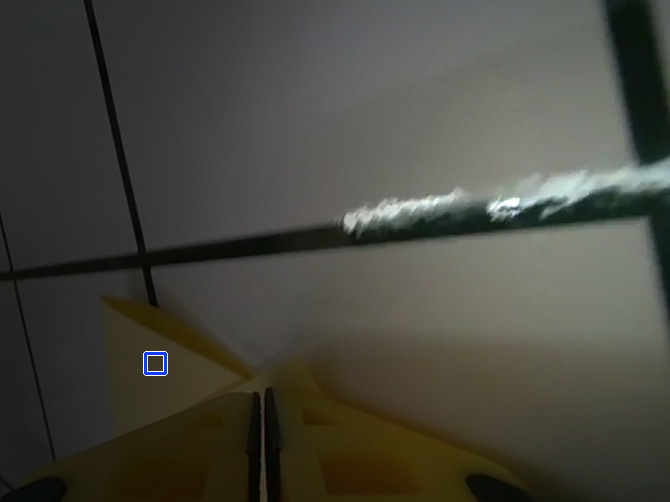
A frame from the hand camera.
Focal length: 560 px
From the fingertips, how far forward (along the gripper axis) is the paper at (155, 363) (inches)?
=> 1.1 in
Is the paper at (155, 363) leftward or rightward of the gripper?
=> Left
